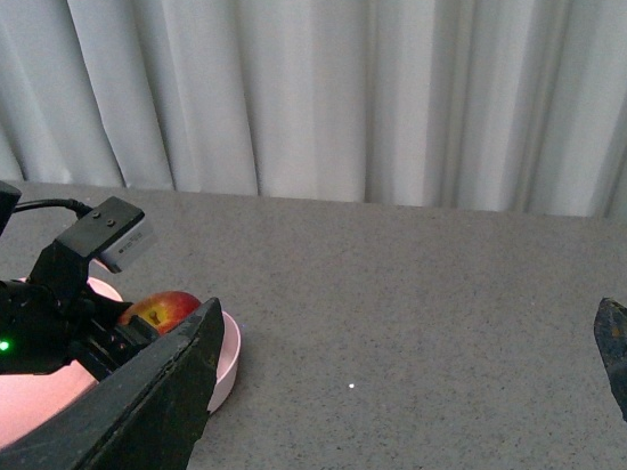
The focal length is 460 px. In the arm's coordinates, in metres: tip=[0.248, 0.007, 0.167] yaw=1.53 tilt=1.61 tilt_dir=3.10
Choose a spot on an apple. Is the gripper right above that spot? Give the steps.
Apple: at (163, 309)
Spot straight below the gripper: below the picture
Offset right in the picture ≈ -0.167 m
Offset up in the picture ≈ 0.194 m
Picture right, in the arm's axes = (cos(yaw), sin(yaw)) = (cos(1.53), sin(1.53)) = (0.041, 0.999)
Picture up, in the arm's axes = (-sin(yaw), cos(yaw)) = (-0.999, 0.041)
Move = offset right × picture right + offset up × picture up = -0.167 × (0.041, 0.999) + 0.194 × (-0.999, 0.041) = (-0.201, -0.159) m
New position = tip + move = (0.248, 0.007) + (-0.201, -0.159) = (0.047, -0.152) m
Length of the move = √((-0.201)² + (-0.159)²) = 0.256 m
Lined up (within 0.02 m)? 0.256 ≥ 0.02, so no
